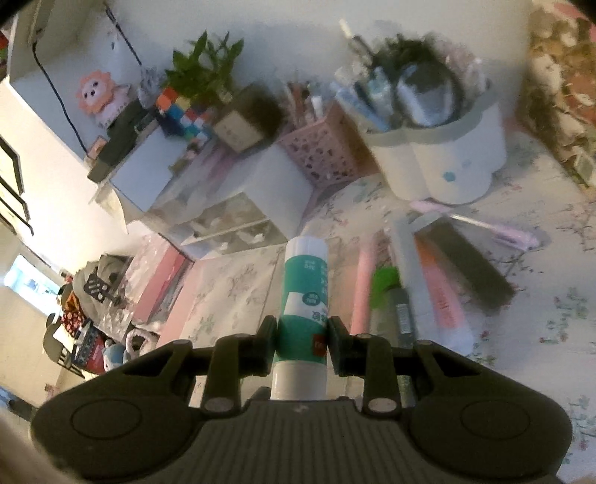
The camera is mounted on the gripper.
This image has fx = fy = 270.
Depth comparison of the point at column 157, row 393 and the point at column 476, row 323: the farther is the point at column 476, row 323.
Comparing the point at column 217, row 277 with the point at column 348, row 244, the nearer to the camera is the point at column 348, row 244.
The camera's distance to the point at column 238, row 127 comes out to 31.2 cm.
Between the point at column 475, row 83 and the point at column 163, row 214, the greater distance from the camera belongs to the point at column 163, row 214.
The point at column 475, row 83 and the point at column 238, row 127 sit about 26.8 cm from each other.
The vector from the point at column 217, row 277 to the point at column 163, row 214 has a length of 12.2 cm.
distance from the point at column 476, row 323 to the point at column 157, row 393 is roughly 19.7 cm
